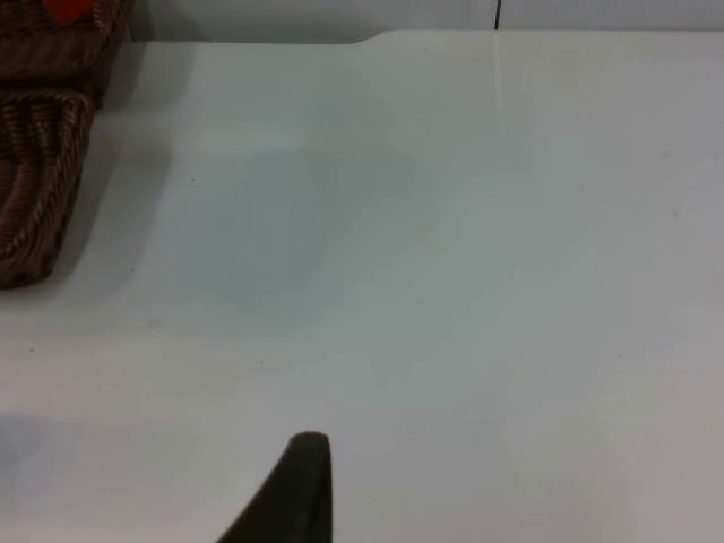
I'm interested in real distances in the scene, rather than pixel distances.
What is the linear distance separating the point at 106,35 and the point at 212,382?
1.145 ft

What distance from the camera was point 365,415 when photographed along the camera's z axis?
0.442 meters

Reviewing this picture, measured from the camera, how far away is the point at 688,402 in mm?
441

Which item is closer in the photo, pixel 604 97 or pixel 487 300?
pixel 487 300

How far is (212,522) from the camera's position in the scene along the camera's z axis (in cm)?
40.1

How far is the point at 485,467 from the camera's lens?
417 mm

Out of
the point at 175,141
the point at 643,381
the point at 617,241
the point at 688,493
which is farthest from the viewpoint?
the point at 175,141

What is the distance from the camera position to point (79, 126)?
0.541 meters

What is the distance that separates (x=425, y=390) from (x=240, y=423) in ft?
0.399

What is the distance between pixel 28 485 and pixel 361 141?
37.9 centimetres

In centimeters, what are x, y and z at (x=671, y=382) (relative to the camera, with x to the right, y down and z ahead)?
(20.1, 6.0, 45.0)

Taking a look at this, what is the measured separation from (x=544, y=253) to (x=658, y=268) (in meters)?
0.082

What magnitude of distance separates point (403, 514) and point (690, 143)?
1.377ft

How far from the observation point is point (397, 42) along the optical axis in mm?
721

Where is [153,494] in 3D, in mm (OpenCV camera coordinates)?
(-123, 121, 413)

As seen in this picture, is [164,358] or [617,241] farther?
[617,241]

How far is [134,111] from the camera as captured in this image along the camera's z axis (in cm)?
65.8

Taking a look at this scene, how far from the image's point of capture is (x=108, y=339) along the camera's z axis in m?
0.487

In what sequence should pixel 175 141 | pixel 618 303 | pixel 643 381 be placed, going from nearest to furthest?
1. pixel 643 381
2. pixel 618 303
3. pixel 175 141

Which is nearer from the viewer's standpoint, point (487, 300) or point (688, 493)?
point (688, 493)

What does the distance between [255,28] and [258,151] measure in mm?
209

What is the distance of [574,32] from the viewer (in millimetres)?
723

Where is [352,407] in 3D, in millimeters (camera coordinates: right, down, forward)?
(-5, 76, 446)
